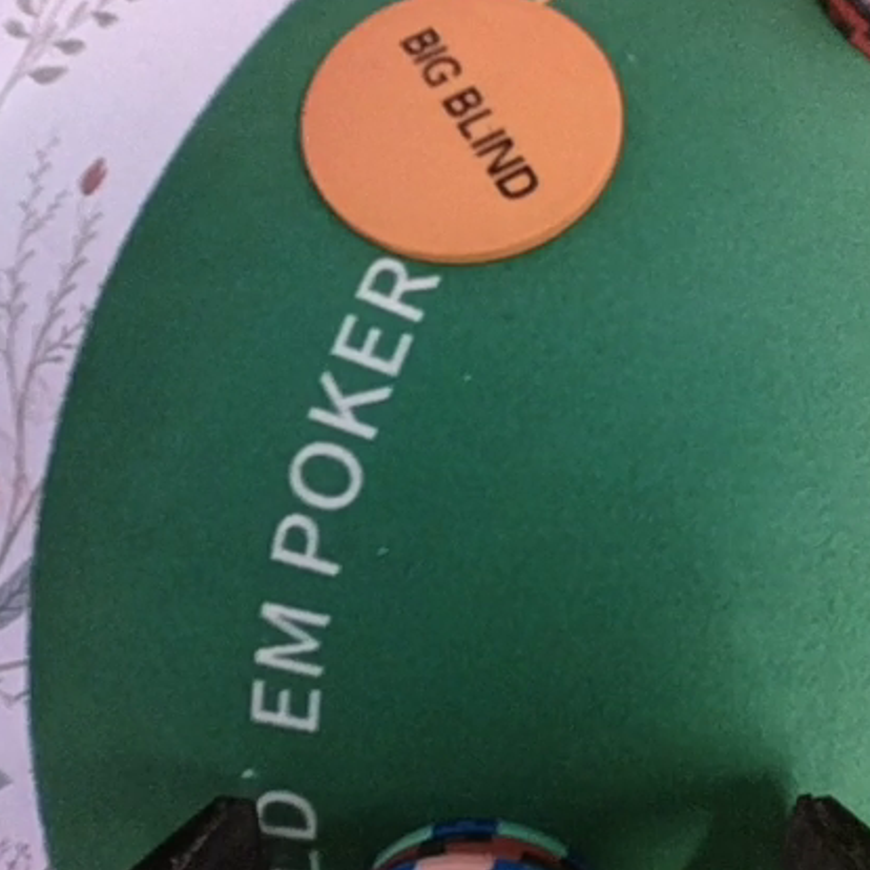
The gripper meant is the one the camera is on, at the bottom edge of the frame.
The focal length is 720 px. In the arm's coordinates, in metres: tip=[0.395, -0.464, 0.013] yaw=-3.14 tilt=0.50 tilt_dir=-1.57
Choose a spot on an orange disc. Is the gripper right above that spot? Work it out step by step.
Orange disc: pixel (465, 116)
Going straight down, the gripper lands at: (523, 842)
Offset right in the picture ≈ -0.009 m
Offset up in the picture ≈ 0.106 m
Picture right, in the arm's axes = (cos(yaw), sin(yaw)) = (cos(-3.14), sin(-3.14)) = (-1.000, -0.002)
Picture up, in the arm's axes = (-sin(yaw), cos(yaw)) = (0.002, -1.000)
Move = offset right × picture right + offset up × picture up = -0.009 × (-1.000, -0.002) + 0.106 × (0.002, -1.000) = (0.009, -0.106) m
New position = tip + move = (0.395, -0.464) + (0.009, -0.106) = (0.404, -0.570) m
Length of the move = √(0.009² + (-0.106)²) = 0.106 m
Lined up (within 0.02 m)? 0.106 ≥ 0.02, so no
